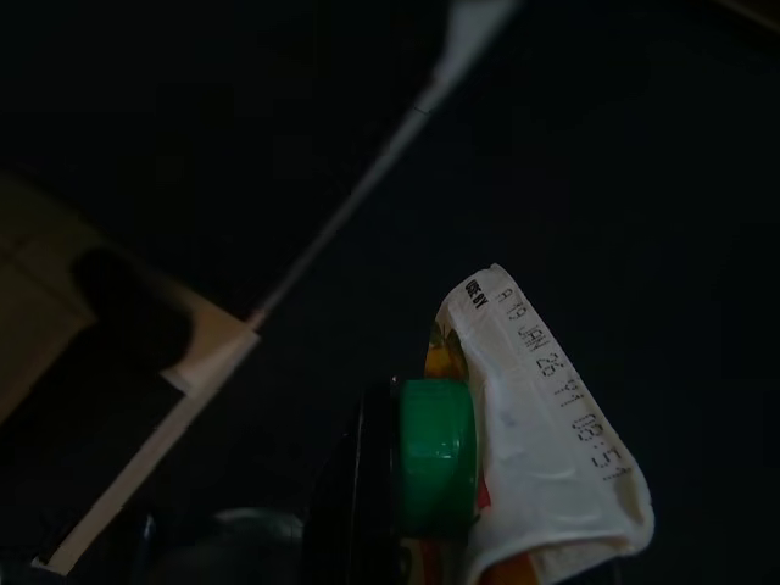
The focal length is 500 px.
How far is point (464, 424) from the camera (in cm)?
8.4
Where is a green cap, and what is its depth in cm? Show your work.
Position in the image: (436, 456)
Edges: (438, 379), (438, 536)
Size in the image = 536 - 379 = 157 px
Physical size ≈ 2.6 cm
Depth = focal length · physical size / size in the image = 500 · 2.6 / 157 = 8.3 cm
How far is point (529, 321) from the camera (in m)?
0.091
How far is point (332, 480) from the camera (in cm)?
7.7
